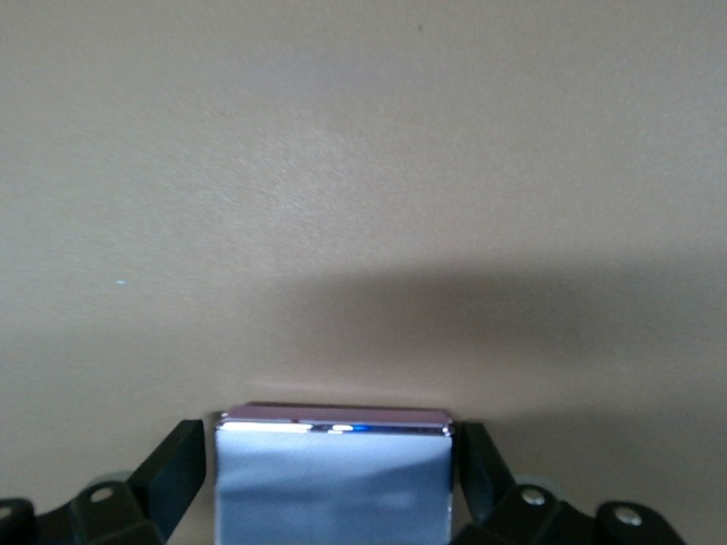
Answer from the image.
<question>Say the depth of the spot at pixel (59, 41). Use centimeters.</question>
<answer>Roughly 15.1 centimeters.</answer>
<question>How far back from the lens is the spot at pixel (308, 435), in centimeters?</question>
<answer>The depth is 13.6 centimeters.</answer>
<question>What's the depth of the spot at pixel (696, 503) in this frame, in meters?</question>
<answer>It's about 0.142 meters away.</answer>
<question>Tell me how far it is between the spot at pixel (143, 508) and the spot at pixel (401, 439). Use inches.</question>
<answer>I get 2.8 inches.</answer>
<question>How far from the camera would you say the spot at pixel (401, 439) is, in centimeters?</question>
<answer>That's 13.4 centimeters.</answer>
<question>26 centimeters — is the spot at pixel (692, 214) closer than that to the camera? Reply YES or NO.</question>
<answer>YES</answer>
